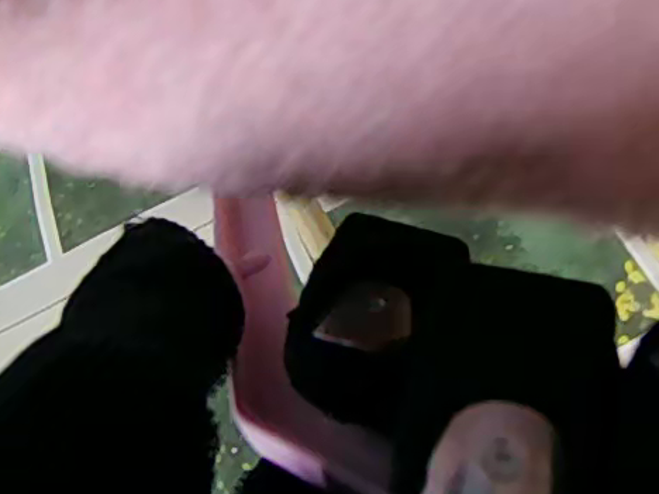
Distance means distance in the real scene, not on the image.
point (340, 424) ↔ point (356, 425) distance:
2 mm.
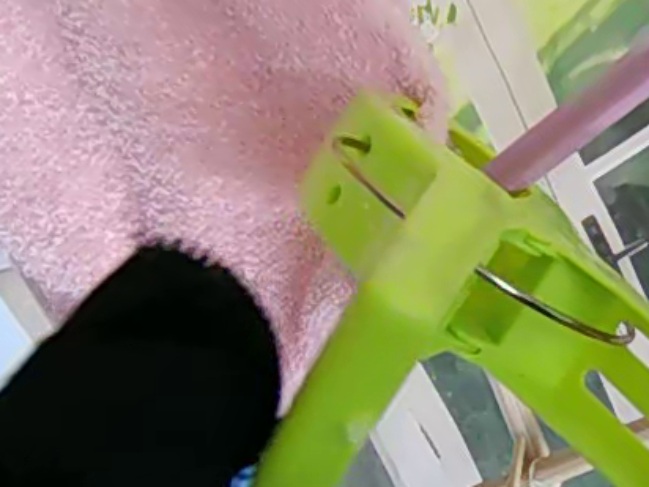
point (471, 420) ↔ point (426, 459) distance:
95 mm.
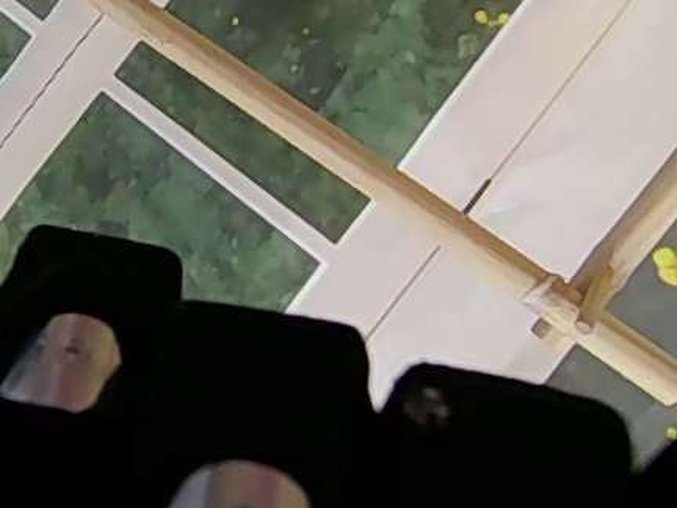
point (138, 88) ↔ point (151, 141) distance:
45 mm.
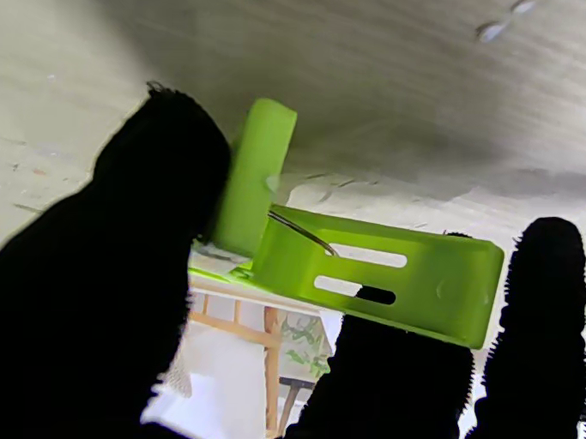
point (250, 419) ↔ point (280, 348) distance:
99 mm.
